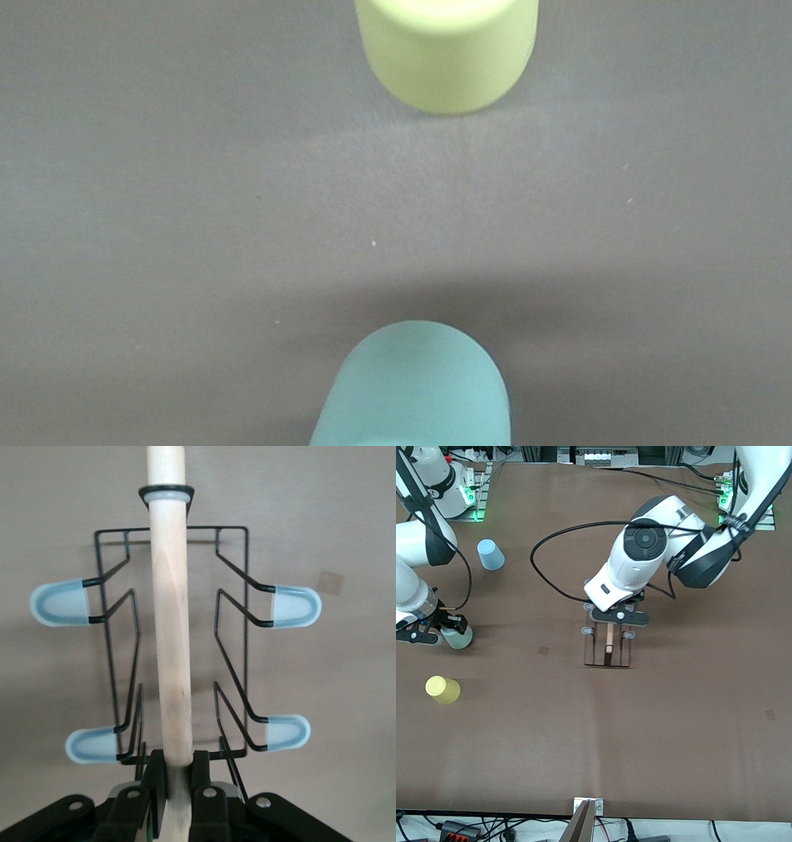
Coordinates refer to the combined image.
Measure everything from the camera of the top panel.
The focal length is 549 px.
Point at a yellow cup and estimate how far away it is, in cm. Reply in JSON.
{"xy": [441, 20], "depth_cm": 15.8}
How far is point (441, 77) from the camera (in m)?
0.20
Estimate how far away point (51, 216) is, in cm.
24.7
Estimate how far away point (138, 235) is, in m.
0.25
